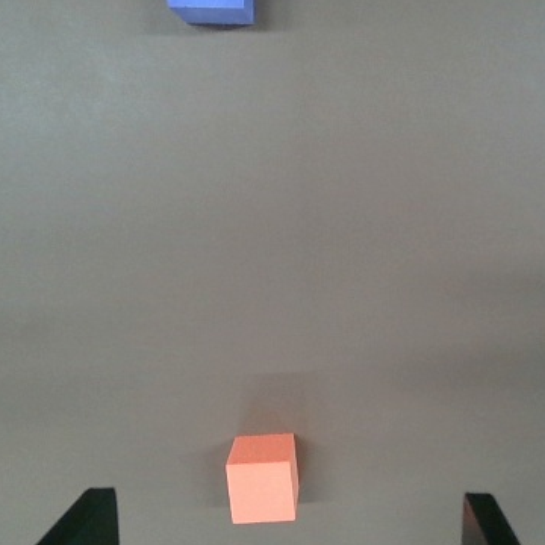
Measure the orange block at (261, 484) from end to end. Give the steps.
True size ≈ 8.1 cm
Edge pixels: (259, 435), (264, 521)
Size in pixels = √((264 - 259)² + (521 - 435)²) = 86 px
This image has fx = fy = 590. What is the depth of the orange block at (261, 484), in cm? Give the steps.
Depth = focal length · true size / size in pixels = 590 · 8.1 / 86 = 55.6 cm
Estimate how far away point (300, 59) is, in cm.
51.5
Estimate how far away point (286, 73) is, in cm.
51.8
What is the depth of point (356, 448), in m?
0.601
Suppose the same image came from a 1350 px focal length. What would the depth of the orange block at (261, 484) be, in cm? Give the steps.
Depth = focal length · true size / size in pixels = 1350 · 8.1 / 86 = 127.2 cm
